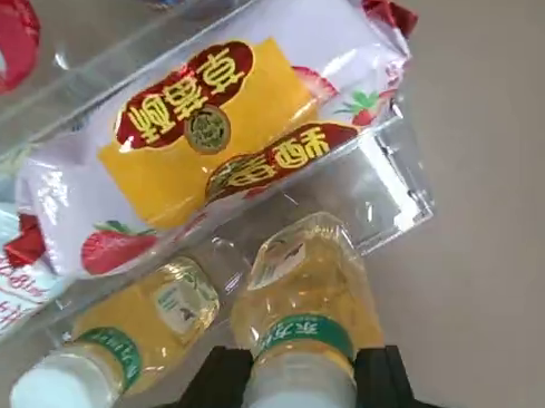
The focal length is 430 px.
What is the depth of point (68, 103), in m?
0.183
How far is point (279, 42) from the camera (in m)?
0.161
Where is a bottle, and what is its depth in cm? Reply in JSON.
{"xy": [135, 336], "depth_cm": 24.4}
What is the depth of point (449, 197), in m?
0.345
